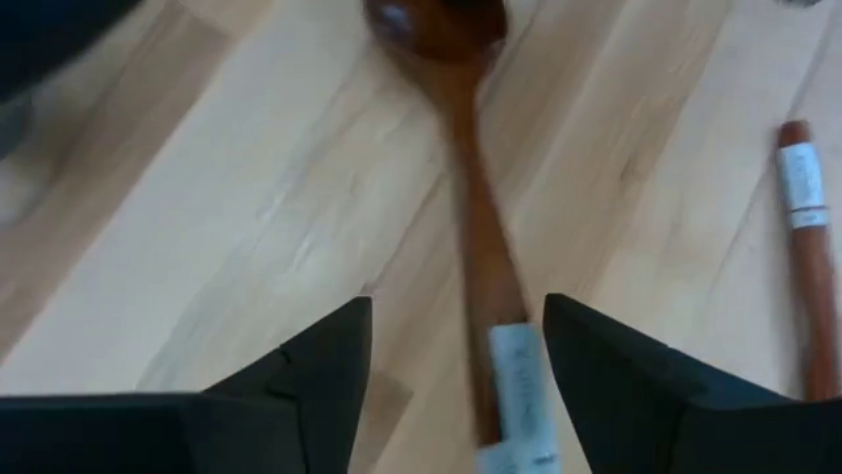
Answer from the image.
Which is nearer the fingertip pads, the plain wooden handle at (811,237) or the dark wooden spoon at (442,33)? Answer in a sentence.
=> Closest is the dark wooden spoon.
